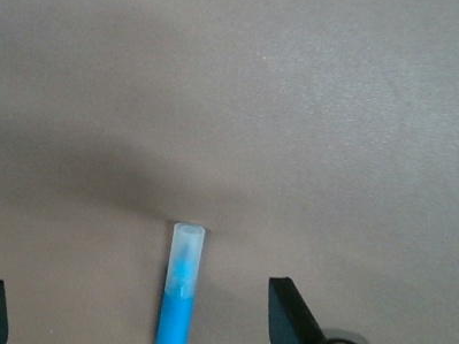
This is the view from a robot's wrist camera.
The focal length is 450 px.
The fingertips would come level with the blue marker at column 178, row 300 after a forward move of 53 millimetres.
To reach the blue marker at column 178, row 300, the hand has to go right.
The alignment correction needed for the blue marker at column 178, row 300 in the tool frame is 17 millimetres to the right and 34 millimetres down.
